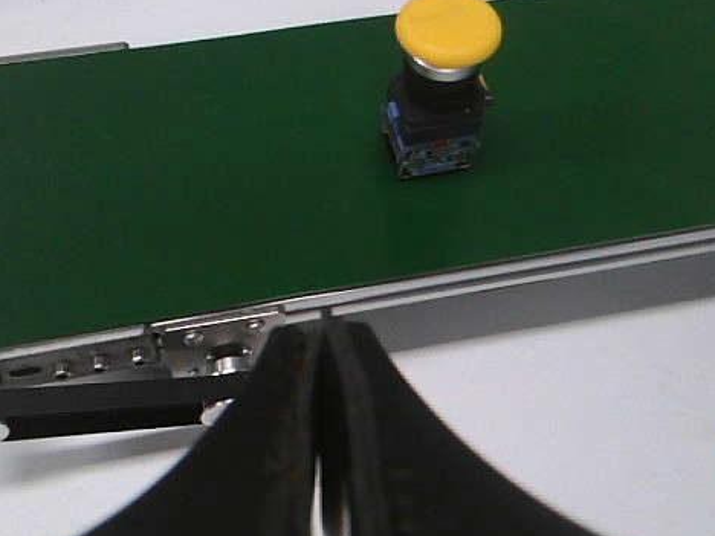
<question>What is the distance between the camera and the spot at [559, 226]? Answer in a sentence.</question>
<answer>I'd estimate 31.7 cm.</answer>
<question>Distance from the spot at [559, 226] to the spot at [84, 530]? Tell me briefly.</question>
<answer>Around 23.3 cm, point to point.</answer>
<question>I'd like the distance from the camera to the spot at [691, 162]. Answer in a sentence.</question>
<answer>I'd say 33.8 cm.</answer>
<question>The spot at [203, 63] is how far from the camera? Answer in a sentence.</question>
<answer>I'd say 35.5 cm.</answer>
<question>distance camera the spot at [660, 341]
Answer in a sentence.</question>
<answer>The depth is 37.2 cm.</answer>
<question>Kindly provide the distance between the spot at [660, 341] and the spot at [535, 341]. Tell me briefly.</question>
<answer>About 5.9 cm, straight-line.</answer>
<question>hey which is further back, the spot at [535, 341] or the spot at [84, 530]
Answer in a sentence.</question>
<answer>The spot at [535, 341] is further away.</answer>
